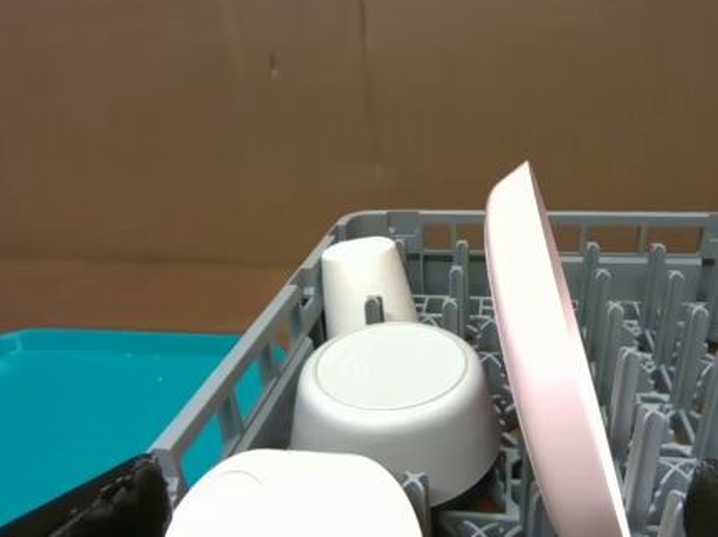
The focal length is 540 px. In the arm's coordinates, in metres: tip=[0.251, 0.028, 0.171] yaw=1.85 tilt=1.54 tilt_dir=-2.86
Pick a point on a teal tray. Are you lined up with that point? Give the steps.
Teal tray: pixel (52, 401)
Where the gripper would land if it went straight down: below the image
Gap right in the image: about -0.302 m
Gap up in the image: about 0.271 m
Image right, in the arm's axes = (cos(yaw), sin(yaw)) = (cos(1.85), sin(1.85)) = (-0.276, 0.961)
Image up, in the arm's axes = (-sin(yaw), cos(yaw)) = (-0.961, -0.276)
Move = gap right * image right + gap up * image up = -0.302 * (-0.276, 0.961) + 0.271 * (-0.961, -0.276) = (-0.177, -0.365) m
Goal = tip + move = (0.251, 0.028) + (-0.177, -0.365) = (0.074, -0.337) m
Length of the move = sqrt((-0.177)^2 + (-0.365)^2) = 0.406 m
Lined up (within 0.02 m)? 0.406 >= 0.02, so no
